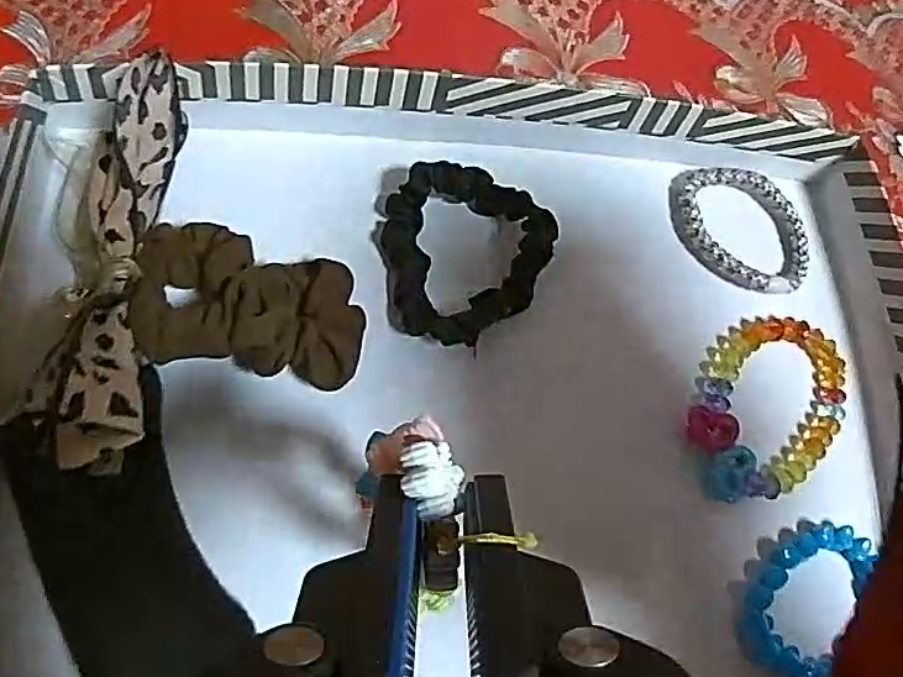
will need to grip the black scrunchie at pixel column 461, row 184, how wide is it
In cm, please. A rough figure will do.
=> Maybe 6 centimeters.
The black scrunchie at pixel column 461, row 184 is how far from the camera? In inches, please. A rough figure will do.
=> Roughly 10 inches.
